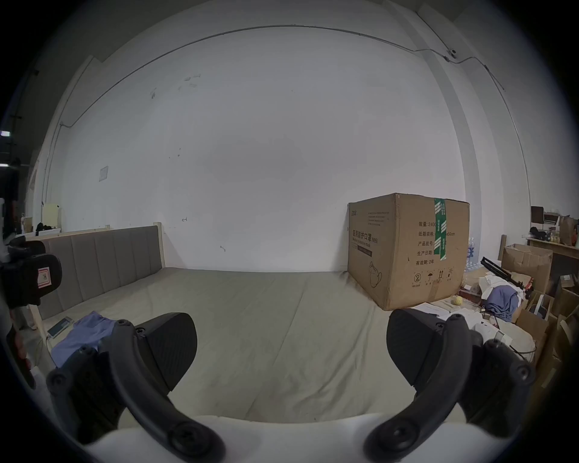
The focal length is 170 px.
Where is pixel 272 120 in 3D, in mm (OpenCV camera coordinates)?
(-128, -847, 1126)

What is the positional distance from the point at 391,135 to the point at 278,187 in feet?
3.41

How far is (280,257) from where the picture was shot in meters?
1.21

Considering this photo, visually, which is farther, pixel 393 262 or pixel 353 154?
pixel 353 154

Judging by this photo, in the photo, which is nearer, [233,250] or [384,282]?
[384,282]

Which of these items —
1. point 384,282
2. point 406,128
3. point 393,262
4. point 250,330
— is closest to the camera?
point 250,330

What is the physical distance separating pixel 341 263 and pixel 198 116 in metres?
1.69

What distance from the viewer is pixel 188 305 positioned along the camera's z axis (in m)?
0.65

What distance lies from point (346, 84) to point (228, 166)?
1.23 meters

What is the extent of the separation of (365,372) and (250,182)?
1.21 metres

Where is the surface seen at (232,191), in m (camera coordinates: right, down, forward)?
(-0.414, -0.291, 1.178)

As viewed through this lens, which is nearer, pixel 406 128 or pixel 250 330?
pixel 250 330

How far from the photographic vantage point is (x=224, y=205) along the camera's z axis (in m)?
1.19

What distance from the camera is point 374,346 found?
16.12 inches

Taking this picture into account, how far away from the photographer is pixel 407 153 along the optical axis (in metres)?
1.10

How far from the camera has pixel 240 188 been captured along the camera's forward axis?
3.859 feet

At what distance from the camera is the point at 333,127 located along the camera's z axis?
112.1 cm

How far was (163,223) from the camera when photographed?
1.19 m

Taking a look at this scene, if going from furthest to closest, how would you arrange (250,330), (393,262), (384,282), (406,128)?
(406,128)
(384,282)
(393,262)
(250,330)

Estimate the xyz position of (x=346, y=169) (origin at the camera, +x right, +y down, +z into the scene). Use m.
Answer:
(0.416, -0.454, 1.150)

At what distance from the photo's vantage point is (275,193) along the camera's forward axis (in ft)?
3.87

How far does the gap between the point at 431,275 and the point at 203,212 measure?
1463 mm

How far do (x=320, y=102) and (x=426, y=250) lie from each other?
4.153 feet
